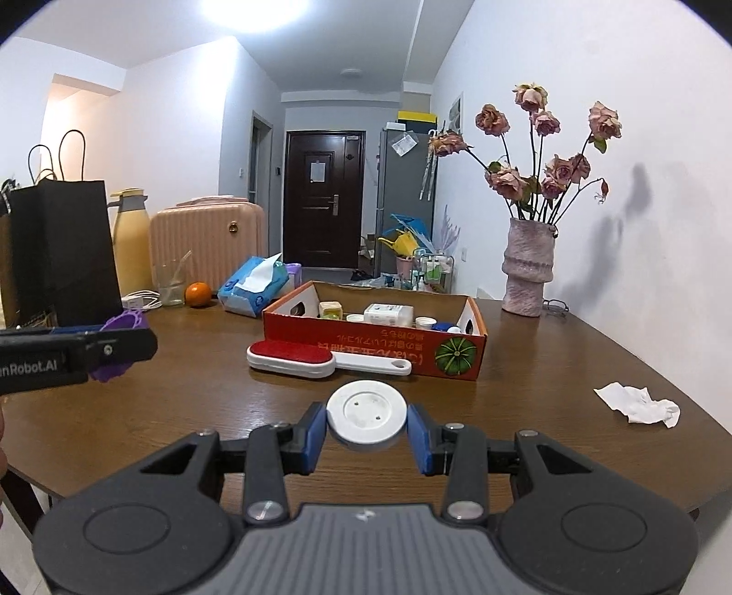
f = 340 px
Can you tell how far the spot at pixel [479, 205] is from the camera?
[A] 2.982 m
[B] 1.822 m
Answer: [B]
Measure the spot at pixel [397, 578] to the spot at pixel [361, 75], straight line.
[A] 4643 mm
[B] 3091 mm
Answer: [A]
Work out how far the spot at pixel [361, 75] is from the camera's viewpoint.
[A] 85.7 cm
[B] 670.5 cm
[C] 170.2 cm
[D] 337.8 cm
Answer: [D]
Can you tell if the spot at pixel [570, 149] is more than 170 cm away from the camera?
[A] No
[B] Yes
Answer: [A]
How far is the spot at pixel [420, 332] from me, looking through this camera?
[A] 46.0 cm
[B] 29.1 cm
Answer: [A]
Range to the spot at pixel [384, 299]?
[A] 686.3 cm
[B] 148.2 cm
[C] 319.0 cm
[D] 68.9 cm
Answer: [D]
